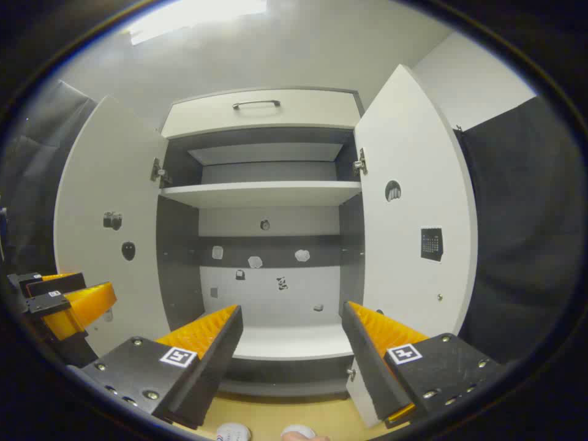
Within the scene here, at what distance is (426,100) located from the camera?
0.158 m

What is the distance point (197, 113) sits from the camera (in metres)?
0.397

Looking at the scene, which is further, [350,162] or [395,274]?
[350,162]

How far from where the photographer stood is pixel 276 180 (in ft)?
2.214

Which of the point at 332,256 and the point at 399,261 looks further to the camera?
the point at 332,256

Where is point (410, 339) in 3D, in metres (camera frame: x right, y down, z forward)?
(0.065, 0.074, 0.077)

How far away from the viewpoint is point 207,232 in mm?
648

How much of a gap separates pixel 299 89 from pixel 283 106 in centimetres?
8.9

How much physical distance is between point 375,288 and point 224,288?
0.516 metres

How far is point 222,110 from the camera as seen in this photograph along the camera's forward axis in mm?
400

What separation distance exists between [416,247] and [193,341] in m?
0.268

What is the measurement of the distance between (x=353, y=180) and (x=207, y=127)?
0.398 m

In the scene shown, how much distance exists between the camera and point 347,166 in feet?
1.723

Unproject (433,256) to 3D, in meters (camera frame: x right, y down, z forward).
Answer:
(0.166, 0.048, 0.188)

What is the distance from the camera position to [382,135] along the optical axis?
29.3cm

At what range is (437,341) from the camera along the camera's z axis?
0.196 ft

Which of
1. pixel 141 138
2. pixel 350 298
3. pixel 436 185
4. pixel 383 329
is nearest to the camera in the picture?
pixel 383 329

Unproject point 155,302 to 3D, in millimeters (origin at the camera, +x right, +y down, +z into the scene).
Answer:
(-316, 210, 329)

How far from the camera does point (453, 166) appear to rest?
0.149 meters

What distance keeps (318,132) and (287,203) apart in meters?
0.254

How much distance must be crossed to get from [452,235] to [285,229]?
54.3 cm

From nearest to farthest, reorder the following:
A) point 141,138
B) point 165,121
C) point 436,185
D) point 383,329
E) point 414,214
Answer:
point 383,329 → point 436,185 → point 414,214 → point 141,138 → point 165,121
